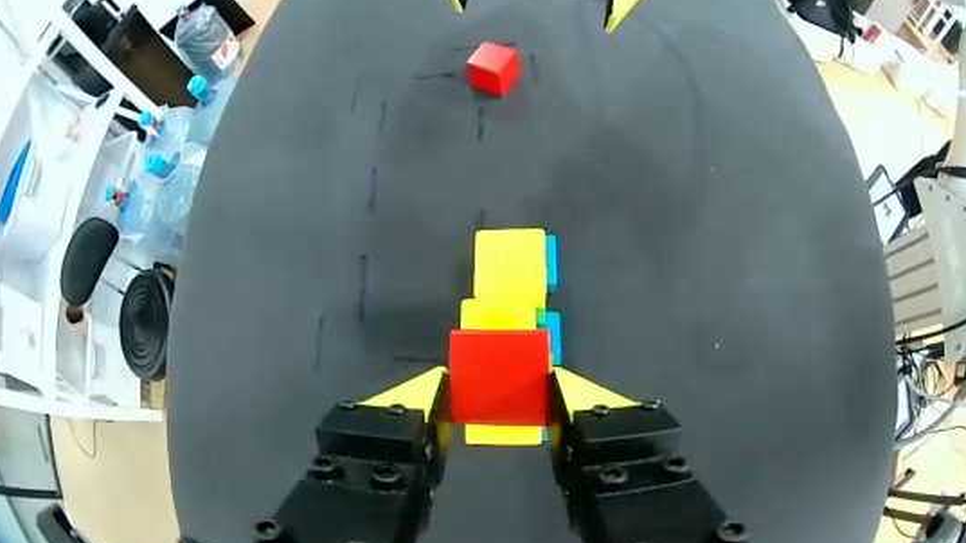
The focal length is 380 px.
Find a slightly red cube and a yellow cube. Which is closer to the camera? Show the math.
Slightly red cube: pixel (493, 63), depth ≈ 27.5 cm
Yellow cube: pixel (509, 274), depth ≈ 15.7 cm
Depths: 15.7 < 27.5
Answer: yellow cube
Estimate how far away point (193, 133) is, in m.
0.878
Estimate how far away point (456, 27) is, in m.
0.336
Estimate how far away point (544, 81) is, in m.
0.302
